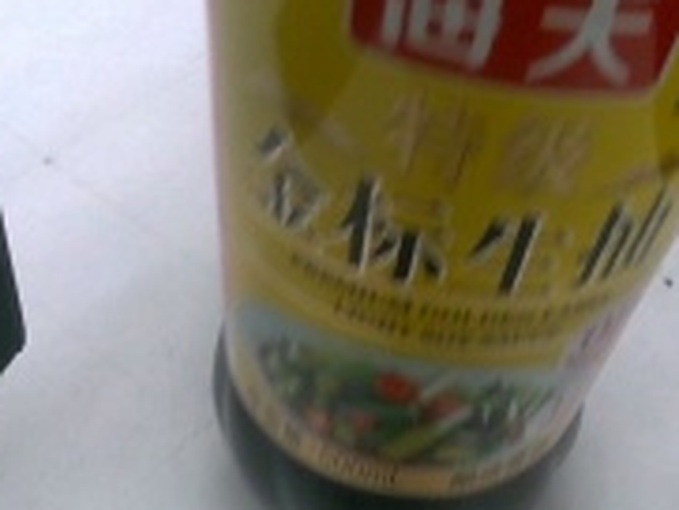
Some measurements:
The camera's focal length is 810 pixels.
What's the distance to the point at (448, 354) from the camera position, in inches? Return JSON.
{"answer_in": 3.5}
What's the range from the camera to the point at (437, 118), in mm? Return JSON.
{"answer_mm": 67}
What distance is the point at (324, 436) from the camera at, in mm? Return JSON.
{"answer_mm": 112}
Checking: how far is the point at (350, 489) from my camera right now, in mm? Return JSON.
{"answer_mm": 119}
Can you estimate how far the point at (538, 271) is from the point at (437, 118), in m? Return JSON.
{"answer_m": 0.022}
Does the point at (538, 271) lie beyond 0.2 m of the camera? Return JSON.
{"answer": false}
